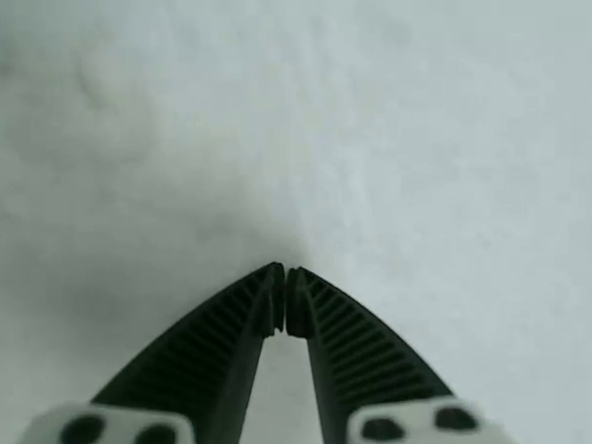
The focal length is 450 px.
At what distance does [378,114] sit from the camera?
113 mm

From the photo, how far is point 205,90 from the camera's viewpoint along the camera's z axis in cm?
11.1

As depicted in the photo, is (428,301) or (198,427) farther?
(428,301)

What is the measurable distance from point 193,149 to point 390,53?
54mm

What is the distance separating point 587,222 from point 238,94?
0.321ft

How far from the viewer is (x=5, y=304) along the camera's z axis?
0.128m

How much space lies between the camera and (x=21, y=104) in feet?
0.365

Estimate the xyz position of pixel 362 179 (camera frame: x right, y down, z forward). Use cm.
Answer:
(1.7, -1.1, 11.8)

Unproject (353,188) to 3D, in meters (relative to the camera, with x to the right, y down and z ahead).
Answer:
(0.015, -0.009, 0.119)

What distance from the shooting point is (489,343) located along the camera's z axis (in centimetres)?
13.2

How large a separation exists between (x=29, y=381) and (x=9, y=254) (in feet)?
0.134

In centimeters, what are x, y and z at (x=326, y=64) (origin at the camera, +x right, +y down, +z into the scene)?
(0.7, -3.8, 11.0)

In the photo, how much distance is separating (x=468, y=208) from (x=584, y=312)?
1.88 inches

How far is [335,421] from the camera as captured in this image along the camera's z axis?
3.22 inches

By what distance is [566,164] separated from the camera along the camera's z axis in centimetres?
11.7

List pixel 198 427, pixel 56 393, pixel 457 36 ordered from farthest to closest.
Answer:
1. pixel 56 393
2. pixel 457 36
3. pixel 198 427

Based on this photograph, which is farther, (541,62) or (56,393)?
(56,393)

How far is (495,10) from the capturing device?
0.105 metres

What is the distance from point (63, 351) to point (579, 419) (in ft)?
0.519

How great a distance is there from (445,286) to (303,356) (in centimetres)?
4.6

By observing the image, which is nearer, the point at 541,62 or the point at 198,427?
the point at 198,427

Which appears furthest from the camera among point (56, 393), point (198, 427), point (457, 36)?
point (56, 393)

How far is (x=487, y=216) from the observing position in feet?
0.396
